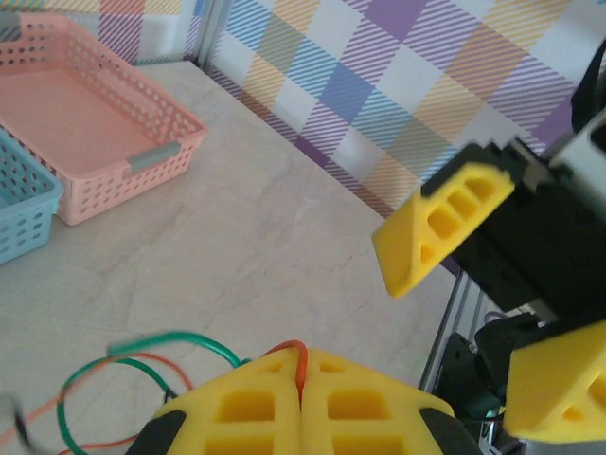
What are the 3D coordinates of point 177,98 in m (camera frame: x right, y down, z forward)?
(-0.220, -0.239, 0.678)

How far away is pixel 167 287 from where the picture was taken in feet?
1.36

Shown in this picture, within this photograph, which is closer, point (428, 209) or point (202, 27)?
point (428, 209)

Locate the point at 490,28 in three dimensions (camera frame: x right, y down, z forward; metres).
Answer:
(0.300, -0.312, 0.574)

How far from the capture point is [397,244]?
0.14 metres

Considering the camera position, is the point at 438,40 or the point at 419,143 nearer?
the point at 438,40

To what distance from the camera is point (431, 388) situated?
486 mm

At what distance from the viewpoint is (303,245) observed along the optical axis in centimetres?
56.4

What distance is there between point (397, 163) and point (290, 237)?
0.31 meters

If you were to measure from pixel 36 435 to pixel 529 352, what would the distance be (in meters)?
0.34

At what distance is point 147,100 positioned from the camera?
0.53 meters

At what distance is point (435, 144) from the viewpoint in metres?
0.69

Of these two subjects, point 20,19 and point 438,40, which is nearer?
point 20,19

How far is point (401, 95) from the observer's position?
681 mm

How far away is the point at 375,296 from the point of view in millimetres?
557

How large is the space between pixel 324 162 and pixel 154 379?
1.923 feet

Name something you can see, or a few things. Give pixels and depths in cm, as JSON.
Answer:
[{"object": "blue basket", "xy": [19, 213], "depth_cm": 30.9}, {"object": "pink basket", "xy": [123, 185], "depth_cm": 43.1}]

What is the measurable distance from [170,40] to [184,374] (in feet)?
2.25
